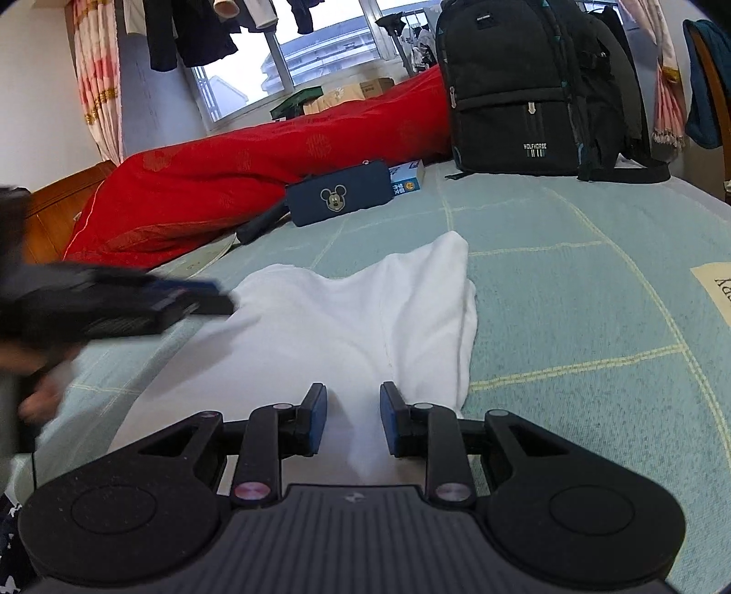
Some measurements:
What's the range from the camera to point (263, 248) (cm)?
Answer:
55.0
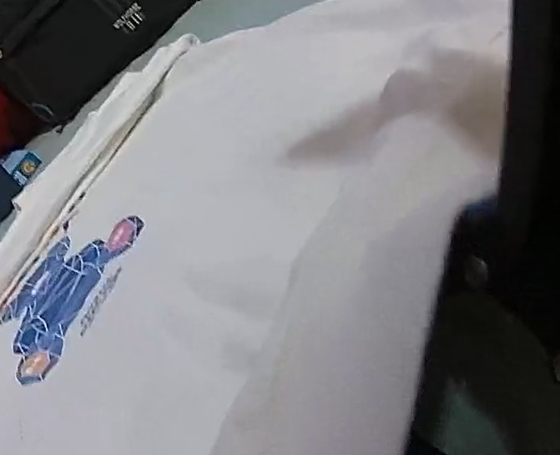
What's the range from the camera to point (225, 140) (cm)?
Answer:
30.8
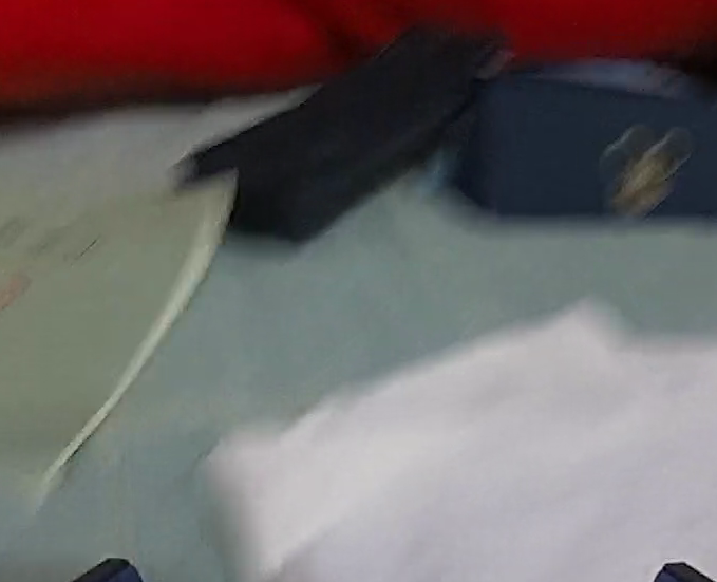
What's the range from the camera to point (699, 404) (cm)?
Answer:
26.7
